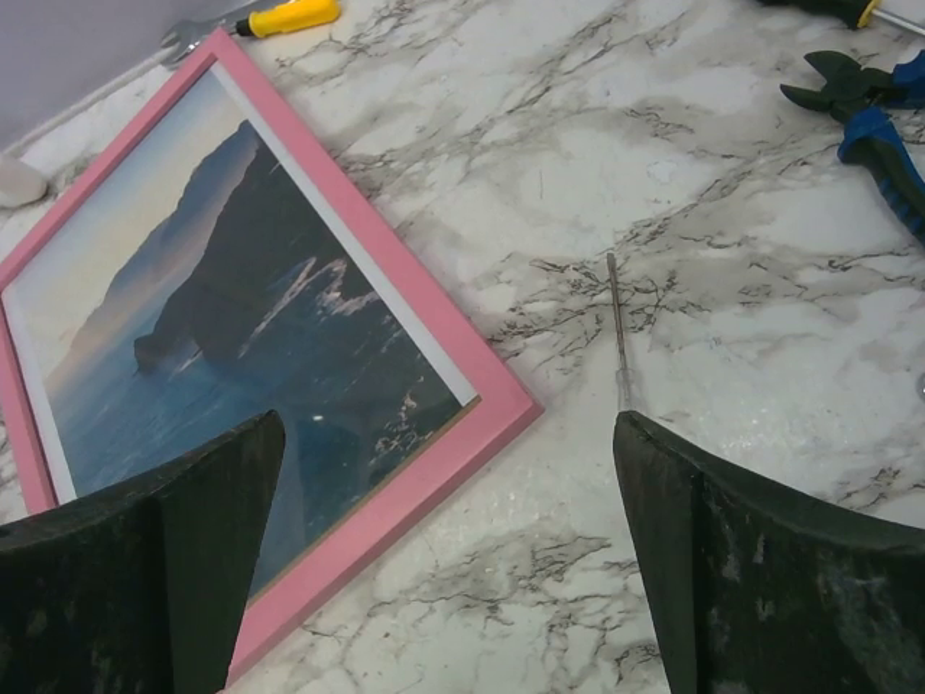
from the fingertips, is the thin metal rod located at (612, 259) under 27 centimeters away Yes
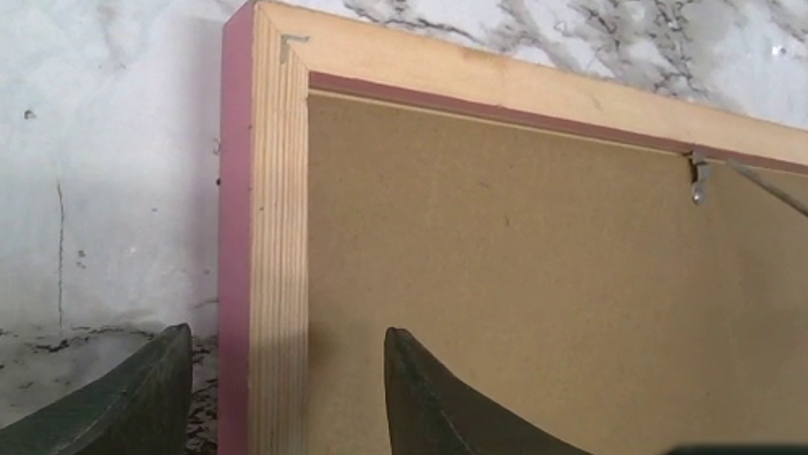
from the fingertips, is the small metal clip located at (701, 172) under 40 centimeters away Yes
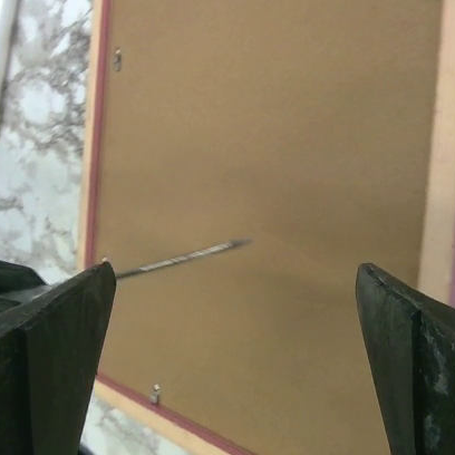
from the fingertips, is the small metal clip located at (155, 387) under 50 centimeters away Yes
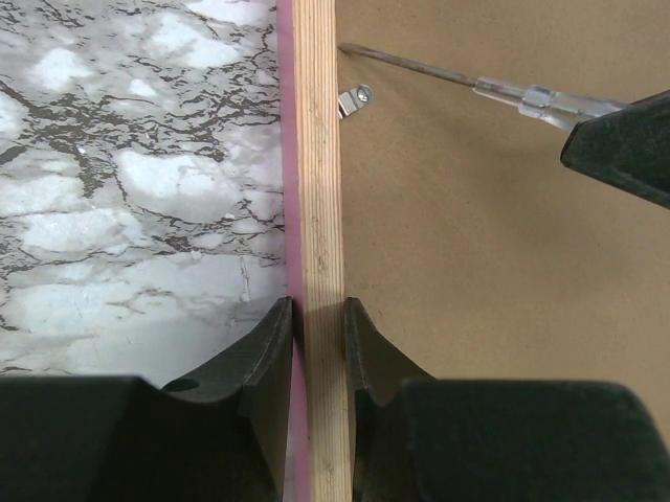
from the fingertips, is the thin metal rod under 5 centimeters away No
